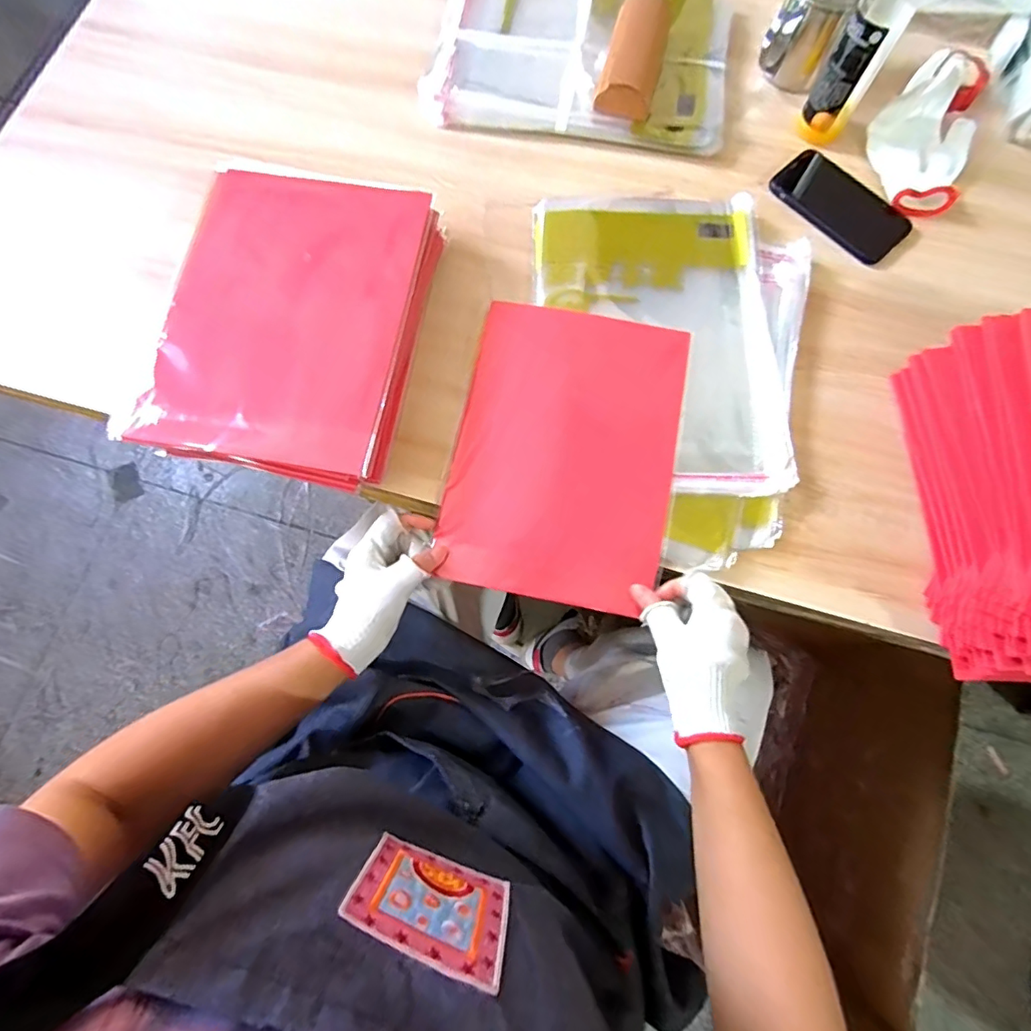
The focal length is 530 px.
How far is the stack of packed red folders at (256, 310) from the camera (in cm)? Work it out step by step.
Endpoints: (318, 178), (241, 465)
True size ≈ 28.8 cm
Size in pixels = √((318 - 241)² + (465 - 178)²) = 297 px
Distance = focal length · true size / size in pixels = 530 · 28.8 / 297 = 51.4 cm
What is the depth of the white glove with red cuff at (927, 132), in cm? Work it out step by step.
Endpoints: (952, 48), (907, 217)
True size ≈ 19.8 cm
Size in pixels = √((952 - 907)² + (217 - 48)²) = 175 px
Distance = focal length · true size / size in pixels = 530 · 19.8 / 175 = 60.0 cm
